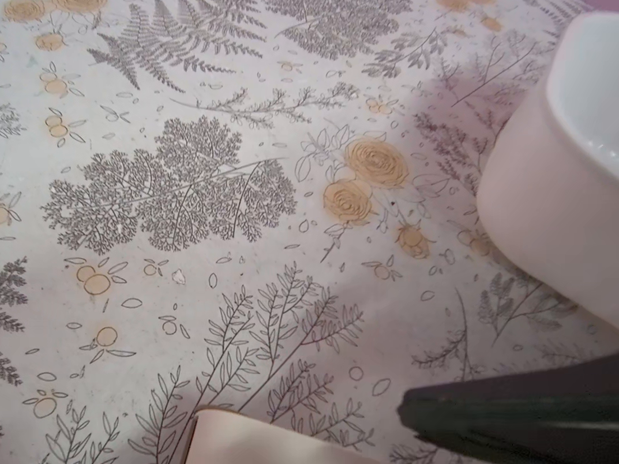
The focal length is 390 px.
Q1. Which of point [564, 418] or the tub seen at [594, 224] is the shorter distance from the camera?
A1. Point [564, 418].

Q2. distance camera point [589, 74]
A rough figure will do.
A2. Roughly 12 in.

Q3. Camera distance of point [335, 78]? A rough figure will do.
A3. Roughly 12 in.

